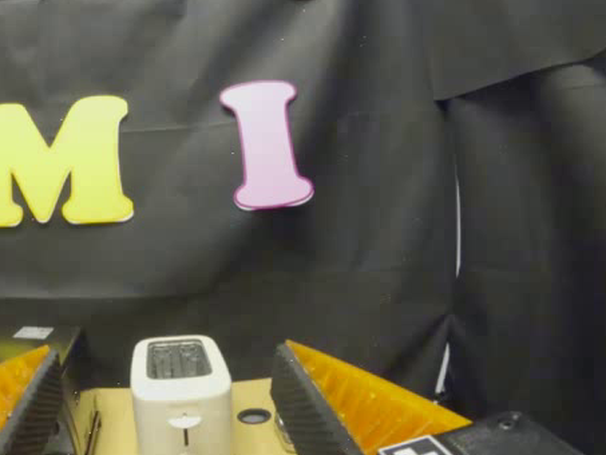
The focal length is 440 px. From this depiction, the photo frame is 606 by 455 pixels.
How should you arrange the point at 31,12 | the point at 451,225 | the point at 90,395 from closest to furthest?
1. the point at 90,395
2. the point at 31,12
3. the point at 451,225

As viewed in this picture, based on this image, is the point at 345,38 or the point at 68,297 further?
the point at 345,38

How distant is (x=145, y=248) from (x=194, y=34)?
531 mm

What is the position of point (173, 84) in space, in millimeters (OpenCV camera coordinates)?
(-256, -335, 813)

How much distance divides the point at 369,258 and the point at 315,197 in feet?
0.651

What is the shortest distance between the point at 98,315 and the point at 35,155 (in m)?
0.394

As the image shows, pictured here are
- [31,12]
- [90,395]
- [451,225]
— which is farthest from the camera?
[451,225]

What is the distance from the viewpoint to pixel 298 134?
0.882 meters

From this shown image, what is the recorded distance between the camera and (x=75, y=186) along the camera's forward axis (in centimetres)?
75.5

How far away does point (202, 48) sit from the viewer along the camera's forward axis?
0.827 meters

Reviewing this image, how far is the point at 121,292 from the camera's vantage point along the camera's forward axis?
78.3cm

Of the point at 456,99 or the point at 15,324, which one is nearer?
the point at 15,324

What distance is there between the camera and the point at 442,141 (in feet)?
3.199

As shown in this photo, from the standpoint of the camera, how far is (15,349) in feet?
1.397

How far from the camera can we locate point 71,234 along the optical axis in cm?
75.2

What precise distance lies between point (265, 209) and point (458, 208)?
0.470m

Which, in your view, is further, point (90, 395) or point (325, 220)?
point (325, 220)

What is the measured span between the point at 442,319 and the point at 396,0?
2.897ft

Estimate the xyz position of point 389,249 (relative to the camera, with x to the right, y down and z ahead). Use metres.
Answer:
(0.198, 0.057, 0.955)

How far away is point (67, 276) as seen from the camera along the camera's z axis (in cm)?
75.0

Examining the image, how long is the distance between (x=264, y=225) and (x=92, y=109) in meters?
0.445

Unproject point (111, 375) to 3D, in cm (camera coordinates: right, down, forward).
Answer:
(-36.3, 35.7, 77.4)

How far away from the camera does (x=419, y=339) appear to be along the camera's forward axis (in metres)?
0.991
